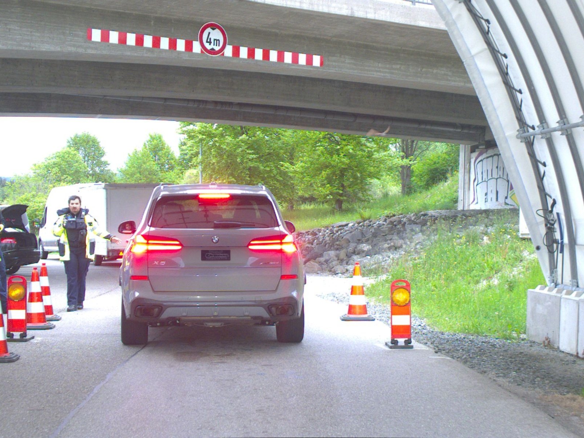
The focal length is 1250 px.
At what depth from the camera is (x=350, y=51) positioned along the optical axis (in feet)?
97.1

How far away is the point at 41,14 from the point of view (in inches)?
1001

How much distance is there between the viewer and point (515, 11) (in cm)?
1368

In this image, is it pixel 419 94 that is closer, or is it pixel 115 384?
pixel 115 384

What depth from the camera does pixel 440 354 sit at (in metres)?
12.9

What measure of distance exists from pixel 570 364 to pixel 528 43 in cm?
361

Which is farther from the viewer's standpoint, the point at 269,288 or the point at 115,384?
the point at 269,288

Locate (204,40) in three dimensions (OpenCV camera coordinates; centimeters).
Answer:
(-192, -387, 2740)

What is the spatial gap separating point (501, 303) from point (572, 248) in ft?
12.7

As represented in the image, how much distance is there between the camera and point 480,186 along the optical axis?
155ft

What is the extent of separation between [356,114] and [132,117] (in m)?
7.73

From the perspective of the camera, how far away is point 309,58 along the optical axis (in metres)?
29.0

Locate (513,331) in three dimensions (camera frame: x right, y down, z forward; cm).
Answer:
(281, 142, 1578)

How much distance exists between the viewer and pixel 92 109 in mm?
37055

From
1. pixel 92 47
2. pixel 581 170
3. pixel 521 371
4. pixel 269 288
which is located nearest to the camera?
pixel 521 371

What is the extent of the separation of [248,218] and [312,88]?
22560 mm

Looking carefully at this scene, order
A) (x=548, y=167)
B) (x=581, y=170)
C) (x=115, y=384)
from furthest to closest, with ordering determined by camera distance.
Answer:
1. (x=548, y=167)
2. (x=581, y=170)
3. (x=115, y=384)

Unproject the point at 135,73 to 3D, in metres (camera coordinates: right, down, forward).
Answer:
(-4.01, -3.72, 32.21)

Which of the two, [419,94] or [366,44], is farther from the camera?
[419,94]

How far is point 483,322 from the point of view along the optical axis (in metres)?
16.8

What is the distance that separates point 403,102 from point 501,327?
21.6 meters

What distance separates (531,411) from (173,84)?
2448 cm

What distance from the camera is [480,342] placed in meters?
14.0
